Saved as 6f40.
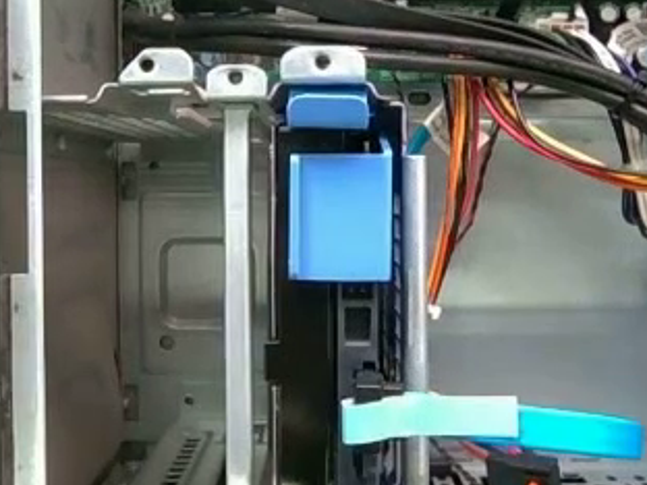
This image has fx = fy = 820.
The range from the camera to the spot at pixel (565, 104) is 12.6 in.
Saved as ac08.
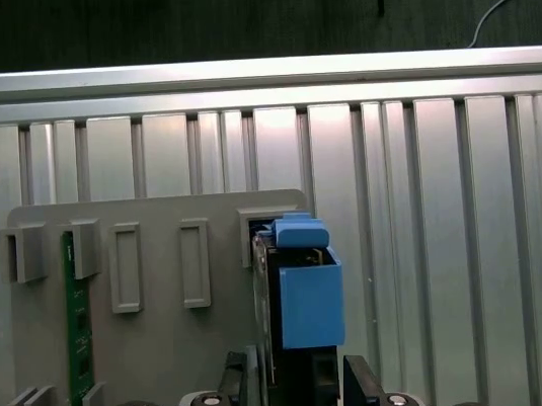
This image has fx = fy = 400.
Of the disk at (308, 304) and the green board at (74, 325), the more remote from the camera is the green board.
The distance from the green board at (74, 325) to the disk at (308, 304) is 7.6 in.
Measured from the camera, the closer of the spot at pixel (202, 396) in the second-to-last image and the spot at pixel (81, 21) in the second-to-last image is the spot at pixel (81, 21) in the second-to-last image.
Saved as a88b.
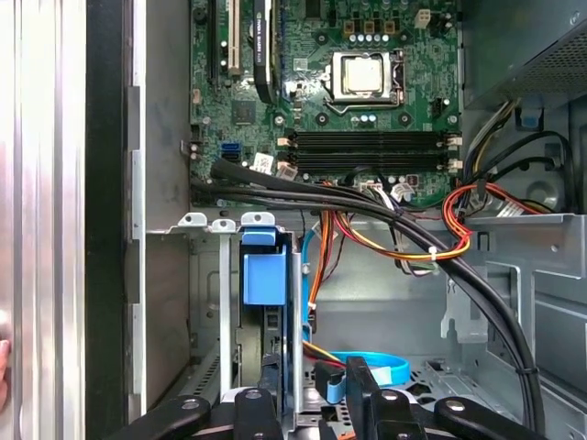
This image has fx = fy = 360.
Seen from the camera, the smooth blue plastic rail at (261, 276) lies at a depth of 7.4 in.
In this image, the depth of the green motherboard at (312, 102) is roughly 13.0 in.
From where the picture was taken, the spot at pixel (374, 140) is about 12.7 in away.
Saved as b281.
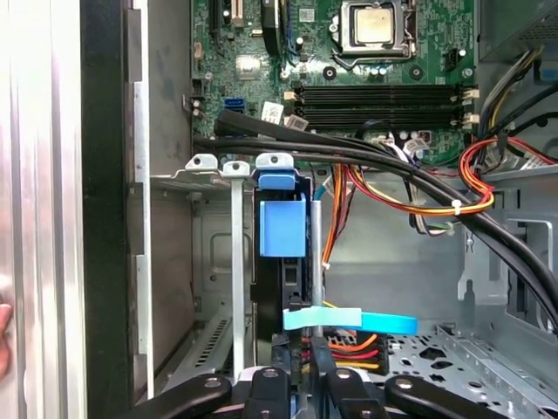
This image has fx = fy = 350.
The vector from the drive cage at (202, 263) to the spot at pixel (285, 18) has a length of 8.6 in.
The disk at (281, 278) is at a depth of 6.5 in.
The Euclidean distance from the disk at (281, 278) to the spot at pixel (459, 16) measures 11.3 in.
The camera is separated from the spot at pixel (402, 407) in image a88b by 4.0 in.
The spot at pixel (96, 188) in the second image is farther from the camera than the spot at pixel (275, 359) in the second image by 6.0 in.
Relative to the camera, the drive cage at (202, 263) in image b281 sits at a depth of 12.4 in.
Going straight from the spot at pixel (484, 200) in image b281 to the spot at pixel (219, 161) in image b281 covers 7.9 in.
